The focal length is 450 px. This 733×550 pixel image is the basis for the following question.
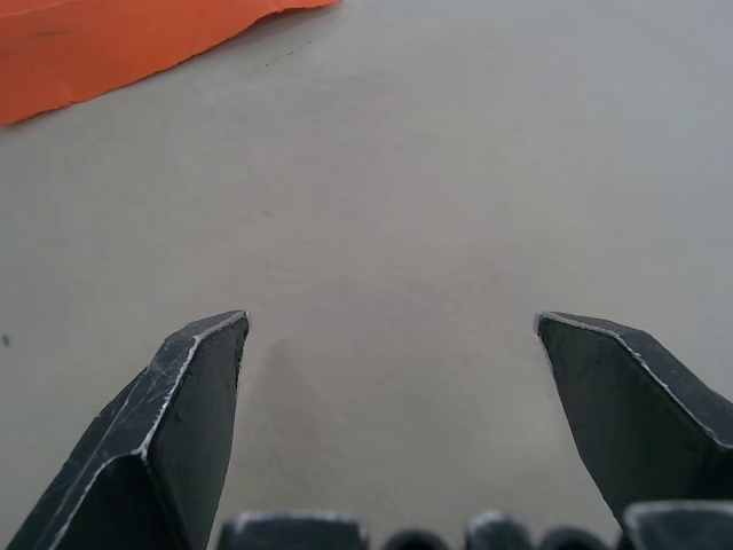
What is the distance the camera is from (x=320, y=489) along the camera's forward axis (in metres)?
0.103

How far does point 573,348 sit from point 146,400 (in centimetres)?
7.7

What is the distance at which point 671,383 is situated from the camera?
6.5cm

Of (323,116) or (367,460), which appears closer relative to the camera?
(367,460)

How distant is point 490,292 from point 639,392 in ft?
0.221

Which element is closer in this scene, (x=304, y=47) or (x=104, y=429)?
(x=104, y=429)

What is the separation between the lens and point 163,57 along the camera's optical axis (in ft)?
0.604

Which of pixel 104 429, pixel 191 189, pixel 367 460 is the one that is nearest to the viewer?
pixel 104 429

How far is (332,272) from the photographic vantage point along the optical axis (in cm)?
13.7

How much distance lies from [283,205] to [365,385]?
0.221 feet

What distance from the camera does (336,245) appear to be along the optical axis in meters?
0.142

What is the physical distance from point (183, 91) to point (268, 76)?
34 mm

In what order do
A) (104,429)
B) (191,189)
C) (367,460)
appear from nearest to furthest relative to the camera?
(104,429), (367,460), (191,189)

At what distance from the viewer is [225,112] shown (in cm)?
17.2

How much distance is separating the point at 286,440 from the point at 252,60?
15.8 cm

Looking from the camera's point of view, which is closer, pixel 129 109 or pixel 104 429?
pixel 104 429

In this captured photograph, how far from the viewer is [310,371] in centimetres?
12.0

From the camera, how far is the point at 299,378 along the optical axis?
11.8 centimetres

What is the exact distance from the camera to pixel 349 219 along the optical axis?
147 mm

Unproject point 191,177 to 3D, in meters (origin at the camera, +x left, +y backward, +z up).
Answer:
(0.061, -0.155, 0.033)

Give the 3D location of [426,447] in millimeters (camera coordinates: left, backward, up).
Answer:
(-14, -108, -42)

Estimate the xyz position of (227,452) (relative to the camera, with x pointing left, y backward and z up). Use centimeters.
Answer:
(2.7, -8.5, -3.5)
